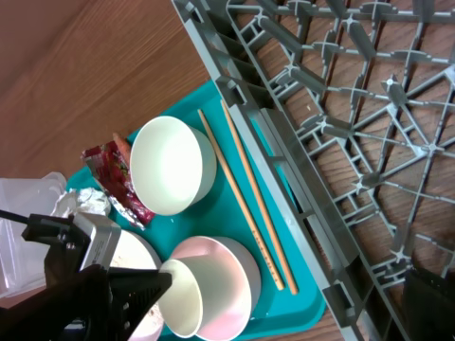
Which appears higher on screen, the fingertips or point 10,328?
the fingertips
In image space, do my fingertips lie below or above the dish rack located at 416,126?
below
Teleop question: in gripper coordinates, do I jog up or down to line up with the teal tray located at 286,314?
down
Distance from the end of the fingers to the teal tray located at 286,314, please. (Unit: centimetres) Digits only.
28.8
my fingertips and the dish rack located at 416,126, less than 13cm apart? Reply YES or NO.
NO
